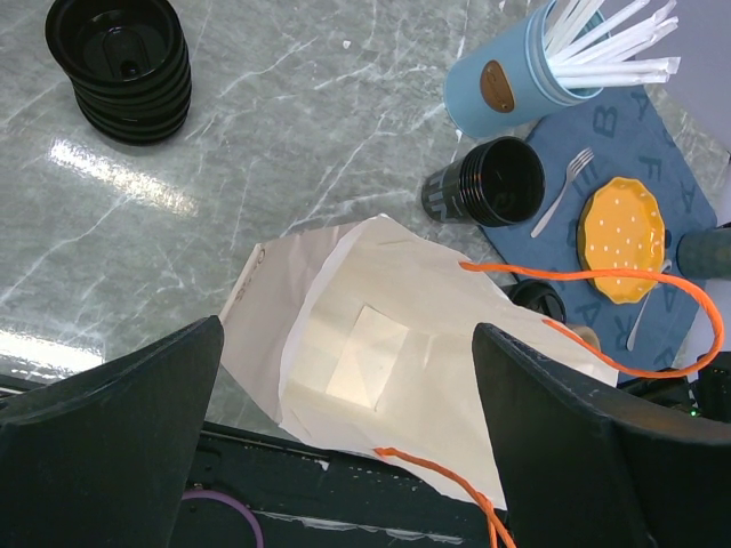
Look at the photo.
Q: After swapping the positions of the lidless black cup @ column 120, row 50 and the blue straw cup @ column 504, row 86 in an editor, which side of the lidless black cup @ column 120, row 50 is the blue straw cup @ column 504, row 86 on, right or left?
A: Left
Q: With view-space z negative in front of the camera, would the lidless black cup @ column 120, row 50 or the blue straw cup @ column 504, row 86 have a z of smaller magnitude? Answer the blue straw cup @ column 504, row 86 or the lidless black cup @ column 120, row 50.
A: The lidless black cup
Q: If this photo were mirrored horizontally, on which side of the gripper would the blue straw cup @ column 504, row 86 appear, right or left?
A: Left
